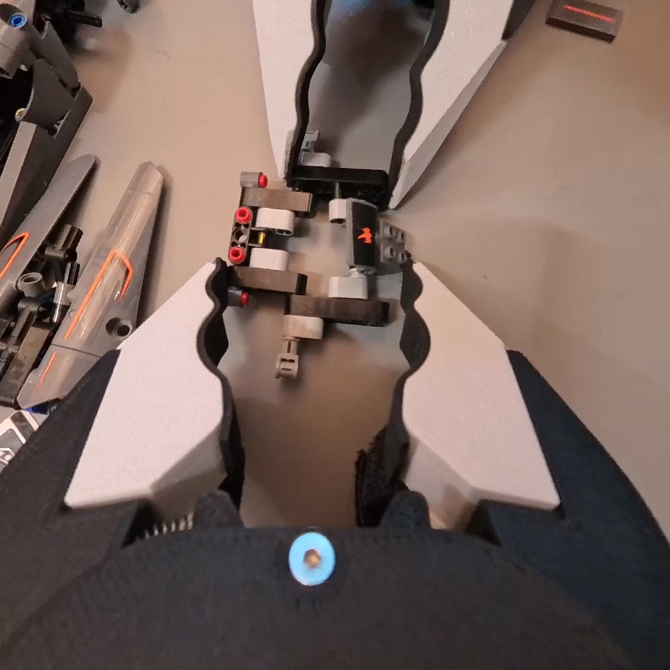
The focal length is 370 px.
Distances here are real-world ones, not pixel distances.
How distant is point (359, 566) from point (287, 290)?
3.98 inches

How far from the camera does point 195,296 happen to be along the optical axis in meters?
0.106

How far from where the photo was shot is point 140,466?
0.213 feet

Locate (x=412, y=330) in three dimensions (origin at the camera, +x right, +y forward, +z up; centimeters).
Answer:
(2.1, 10.4, 0.2)

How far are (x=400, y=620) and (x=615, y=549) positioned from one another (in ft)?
0.113

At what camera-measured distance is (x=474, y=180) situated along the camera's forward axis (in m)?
0.163

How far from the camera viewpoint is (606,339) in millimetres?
154

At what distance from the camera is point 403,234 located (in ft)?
0.470

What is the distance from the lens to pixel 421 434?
0.073 meters

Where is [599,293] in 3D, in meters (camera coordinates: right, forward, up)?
(0.107, 0.157, 0.018)

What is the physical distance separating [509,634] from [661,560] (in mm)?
28

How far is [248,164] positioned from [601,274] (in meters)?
0.158

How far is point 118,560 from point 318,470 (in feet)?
0.322

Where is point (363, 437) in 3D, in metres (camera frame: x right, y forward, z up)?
(0.010, 0.146, -0.038)

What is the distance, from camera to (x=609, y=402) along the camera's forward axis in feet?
0.494

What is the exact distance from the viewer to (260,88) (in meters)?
0.167

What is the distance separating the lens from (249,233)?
0.142 m

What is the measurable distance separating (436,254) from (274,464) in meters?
0.107
